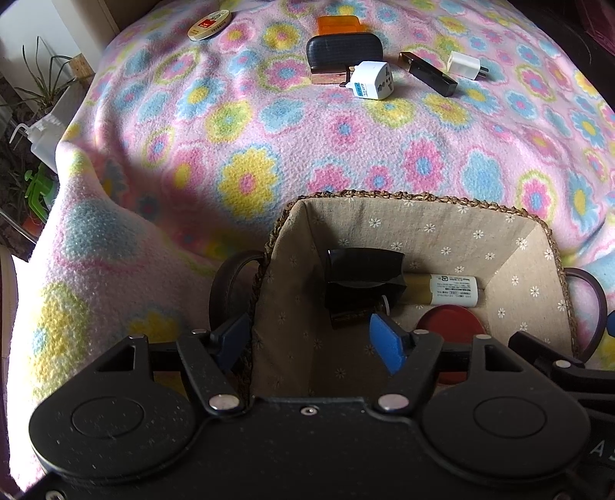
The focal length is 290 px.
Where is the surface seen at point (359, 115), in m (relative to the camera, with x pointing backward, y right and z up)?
(-0.235, 0.044, 0.121)

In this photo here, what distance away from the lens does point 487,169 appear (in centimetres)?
21.7

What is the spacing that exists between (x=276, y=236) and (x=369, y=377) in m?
0.142

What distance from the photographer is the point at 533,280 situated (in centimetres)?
18.9

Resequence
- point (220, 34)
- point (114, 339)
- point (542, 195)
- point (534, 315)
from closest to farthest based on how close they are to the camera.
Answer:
point (114, 339), point (534, 315), point (542, 195), point (220, 34)

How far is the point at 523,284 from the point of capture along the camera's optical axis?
200mm

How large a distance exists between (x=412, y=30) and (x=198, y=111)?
0.321m

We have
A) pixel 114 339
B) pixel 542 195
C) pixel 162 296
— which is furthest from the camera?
pixel 542 195

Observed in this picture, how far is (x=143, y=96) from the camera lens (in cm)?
28.8

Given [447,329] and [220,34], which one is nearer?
[447,329]

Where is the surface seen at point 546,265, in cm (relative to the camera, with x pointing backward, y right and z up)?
(-17.7, 19.5, -1.3)

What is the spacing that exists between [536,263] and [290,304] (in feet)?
0.689

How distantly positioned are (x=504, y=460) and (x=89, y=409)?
9.2 cm

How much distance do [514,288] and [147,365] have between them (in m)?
0.274

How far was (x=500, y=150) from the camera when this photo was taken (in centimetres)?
21.7

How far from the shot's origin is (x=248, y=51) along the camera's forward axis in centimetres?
29.6

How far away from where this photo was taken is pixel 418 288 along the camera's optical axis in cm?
24.5

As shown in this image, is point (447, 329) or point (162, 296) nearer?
point (162, 296)

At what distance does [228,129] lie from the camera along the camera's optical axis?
25.1cm

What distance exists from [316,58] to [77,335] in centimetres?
32.4

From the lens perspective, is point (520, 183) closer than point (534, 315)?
No

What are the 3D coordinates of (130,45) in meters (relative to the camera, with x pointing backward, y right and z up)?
(-0.318, -0.305, 0.348)

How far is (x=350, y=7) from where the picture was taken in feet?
1.023
